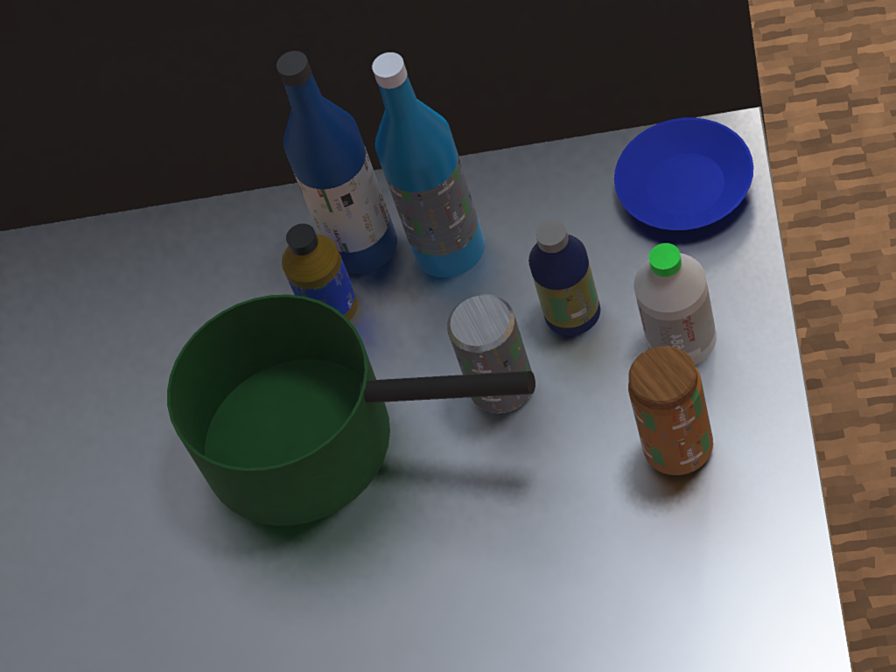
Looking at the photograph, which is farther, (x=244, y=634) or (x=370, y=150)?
(x=370, y=150)

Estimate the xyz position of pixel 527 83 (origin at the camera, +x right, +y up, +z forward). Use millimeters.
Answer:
(100, 318, 2965)

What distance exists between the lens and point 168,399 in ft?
7.489

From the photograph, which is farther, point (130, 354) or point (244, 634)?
point (130, 354)

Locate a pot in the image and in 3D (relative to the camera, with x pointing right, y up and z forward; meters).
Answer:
(291, 403), at (-0.158, -0.069, 2.387)

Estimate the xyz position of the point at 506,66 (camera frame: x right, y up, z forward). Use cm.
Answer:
(7.2, 33.6, 293.4)

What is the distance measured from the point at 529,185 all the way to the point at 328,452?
1.377 ft

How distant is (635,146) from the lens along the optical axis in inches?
96.82

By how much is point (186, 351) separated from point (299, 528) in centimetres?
20.6

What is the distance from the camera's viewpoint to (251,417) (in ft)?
7.832

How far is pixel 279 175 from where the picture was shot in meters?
3.093

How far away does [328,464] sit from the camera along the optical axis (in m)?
2.245

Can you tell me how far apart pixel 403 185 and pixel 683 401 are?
14.45 inches

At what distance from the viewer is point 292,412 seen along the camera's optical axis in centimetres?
238.1

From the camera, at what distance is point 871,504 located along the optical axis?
3.245 metres

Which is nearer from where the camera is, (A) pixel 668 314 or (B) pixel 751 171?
(A) pixel 668 314

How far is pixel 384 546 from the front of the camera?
2.280 metres

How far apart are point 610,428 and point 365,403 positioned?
9.63 inches
